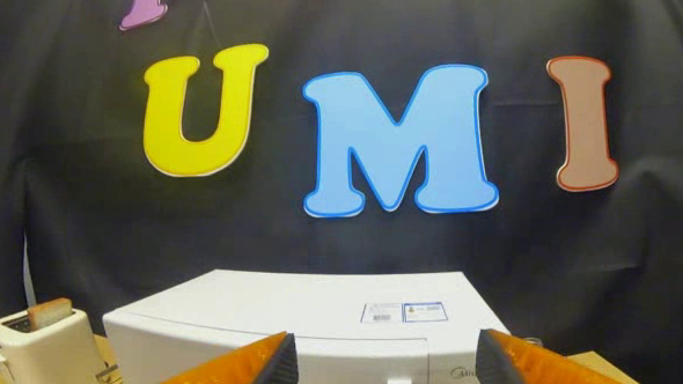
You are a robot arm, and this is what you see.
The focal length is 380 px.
Question: What is the distance between the camera and the spot at pixel (137, 353) in cm? No need to be exact. Number only.
Answer: 29

Question: How far is the spot at pixel (95, 238) away from the spot at pixel (480, 302) in cm? No need to be exact. Number only.
Answer: 81

Question: In terms of distance from the camera, by what margin does the spot at pixel (95, 238) exceed the spot at pixel (573, 216) in cm? No need to be exact. Number only.
Answer: 16

